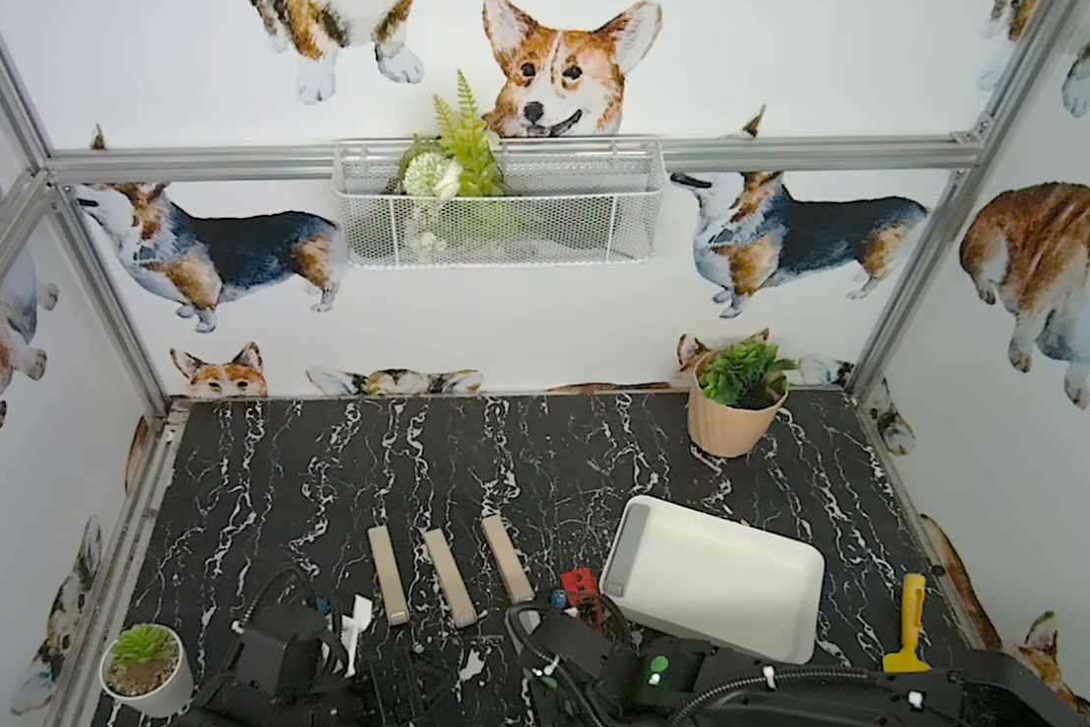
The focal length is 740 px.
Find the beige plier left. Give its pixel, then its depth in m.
(393, 583), 0.986 m
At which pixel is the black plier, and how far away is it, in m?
(439, 683), 0.724 m
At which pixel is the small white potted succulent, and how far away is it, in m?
(147, 669), 0.848 m
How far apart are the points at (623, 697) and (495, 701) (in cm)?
30.5
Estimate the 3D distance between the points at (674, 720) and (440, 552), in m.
0.501
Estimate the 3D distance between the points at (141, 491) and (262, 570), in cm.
29.3
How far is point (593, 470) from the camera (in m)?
1.144
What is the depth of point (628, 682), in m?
0.641
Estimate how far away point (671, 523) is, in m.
1.044
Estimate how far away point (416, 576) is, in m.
1.023
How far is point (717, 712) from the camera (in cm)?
55.4
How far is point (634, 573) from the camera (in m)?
1.018
